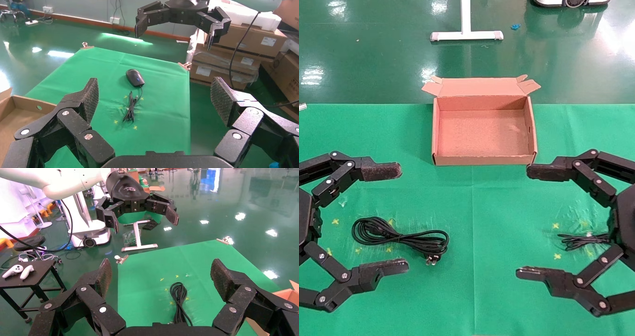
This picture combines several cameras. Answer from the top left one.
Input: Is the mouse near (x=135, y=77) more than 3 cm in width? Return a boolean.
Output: true
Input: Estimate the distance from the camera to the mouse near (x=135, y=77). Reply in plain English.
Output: As far as I can tell, the mouse near (x=135, y=77) is 73.4 cm from the camera.
